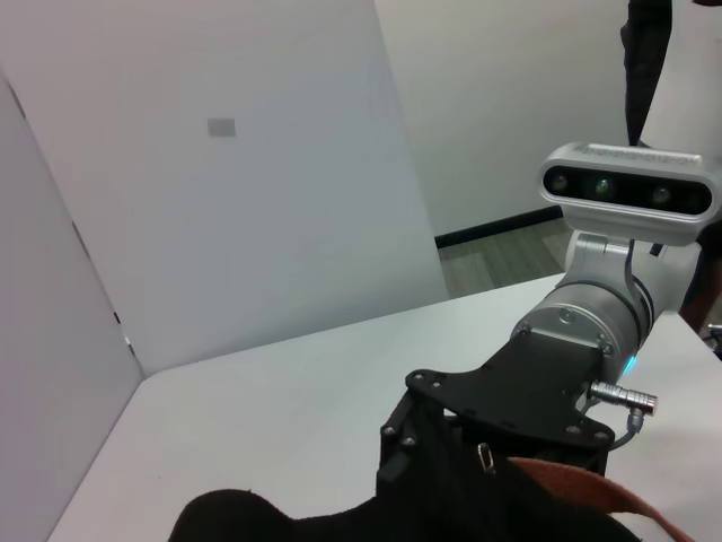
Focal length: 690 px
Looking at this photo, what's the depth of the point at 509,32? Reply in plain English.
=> Estimated at 249 centimetres.
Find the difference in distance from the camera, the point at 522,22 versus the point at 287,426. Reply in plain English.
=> Around 181 centimetres deeper.
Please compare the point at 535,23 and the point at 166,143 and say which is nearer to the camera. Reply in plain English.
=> the point at 166,143
